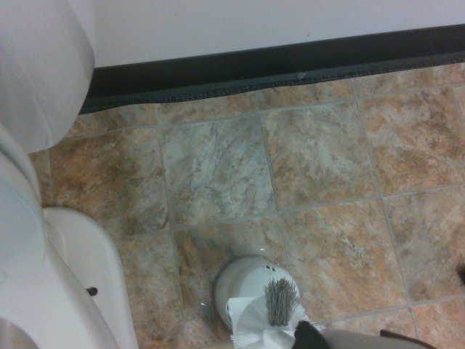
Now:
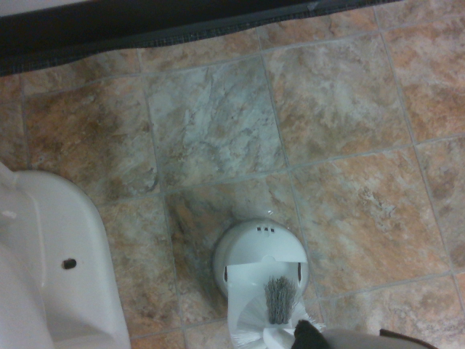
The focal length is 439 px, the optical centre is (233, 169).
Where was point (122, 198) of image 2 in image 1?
[136, 234]
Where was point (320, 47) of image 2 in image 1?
[307, 111]
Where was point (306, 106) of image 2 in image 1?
[295, 160]
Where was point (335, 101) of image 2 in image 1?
[319, 157]
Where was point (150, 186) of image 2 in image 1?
[161, 224]
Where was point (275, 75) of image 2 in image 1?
[270, 132]
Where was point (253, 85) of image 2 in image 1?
[251, 140]
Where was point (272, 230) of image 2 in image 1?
[274, 271]
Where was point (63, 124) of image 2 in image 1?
[86, 167]
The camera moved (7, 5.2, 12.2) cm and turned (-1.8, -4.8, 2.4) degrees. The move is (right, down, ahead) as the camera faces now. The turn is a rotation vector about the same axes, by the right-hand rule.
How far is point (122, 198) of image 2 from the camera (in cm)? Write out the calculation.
In image 1: (136, 234)
Lens distortion: small
With the camera's turn undone = (136, 234) rotated by (1.8, 4.8, -2.4) degrees = (177, 222)
Disparity in x = 177 - 122 = 55 px
Pixels from centre = 177 - 233 = -56 px
Depth = (focal length · move right - pixels from centre · move ahead) / disparity = (439 · 7 - (-56) · 12.2) / 55 = (3073 - (-683.2)) / 55 = 3756.2 / 55 = 68.3 cm
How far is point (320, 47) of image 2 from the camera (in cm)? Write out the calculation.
In image 1: (307, 111)
Lens distortion: small
With the camera's turn undone = (307, 111) rotated by (1.8, 4.8, -2.4) degrees = (343, 92)
Disparity in y = 92 - 47 = 45 px
Pixels from centre = 92 - 169 = -77 px
Depth = (focal length · move down - pixels from centre · move ahead) / disparity = (439 · 5.2 - (-77) · 12.2) / 45 = (2282.8 - (-939.4)) / 45 = 3222.2 / 45 = 71.6 cm
